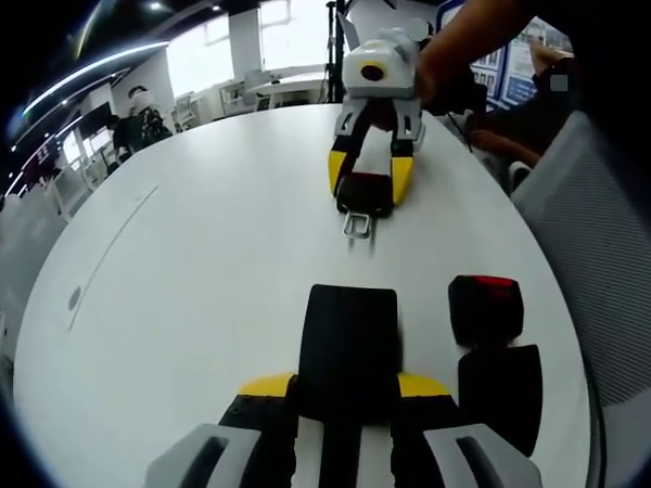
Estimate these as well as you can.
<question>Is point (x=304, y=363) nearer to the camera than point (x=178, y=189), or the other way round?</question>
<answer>point (x=304, y=363)</answer>
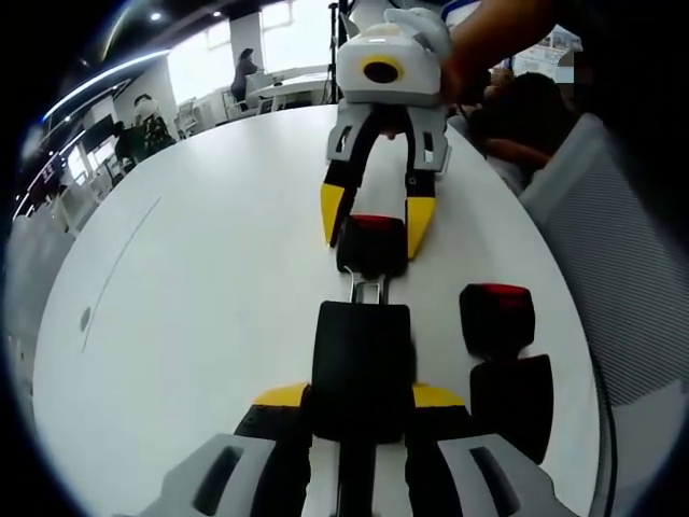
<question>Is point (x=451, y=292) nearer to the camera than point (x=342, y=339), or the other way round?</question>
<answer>point (x=342, y=339)</answer>
